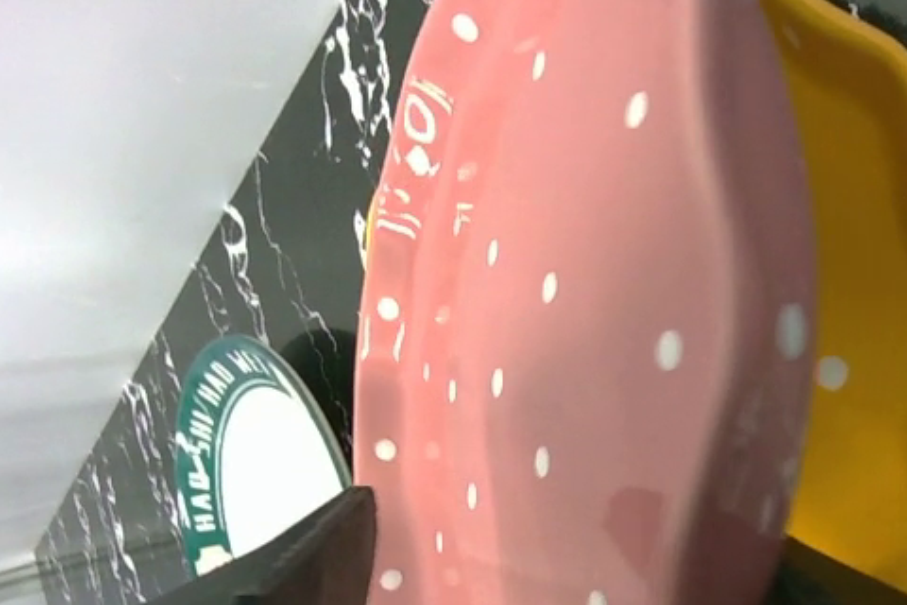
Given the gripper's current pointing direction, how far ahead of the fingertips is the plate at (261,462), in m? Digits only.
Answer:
0.140
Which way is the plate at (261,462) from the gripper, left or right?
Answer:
left
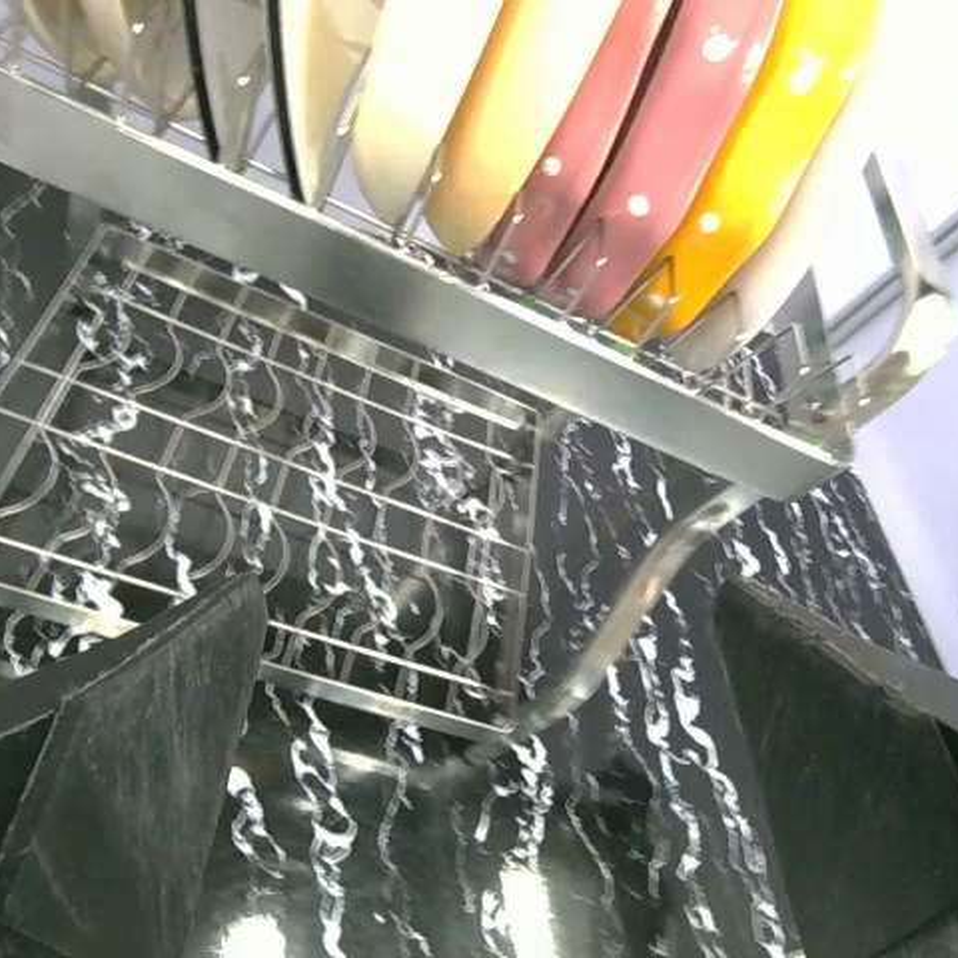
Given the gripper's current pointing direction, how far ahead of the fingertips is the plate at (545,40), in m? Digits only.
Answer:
0.152
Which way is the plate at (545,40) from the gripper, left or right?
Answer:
right
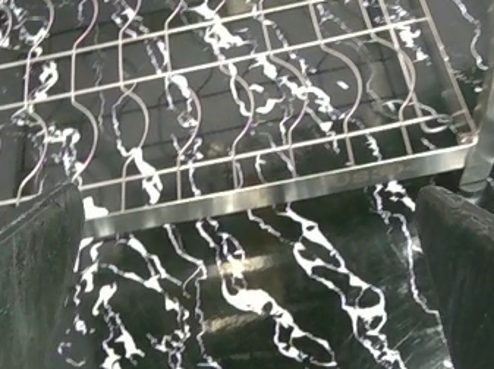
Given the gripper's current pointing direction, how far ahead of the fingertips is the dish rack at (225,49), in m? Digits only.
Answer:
0.288
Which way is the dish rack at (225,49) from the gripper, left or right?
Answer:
left
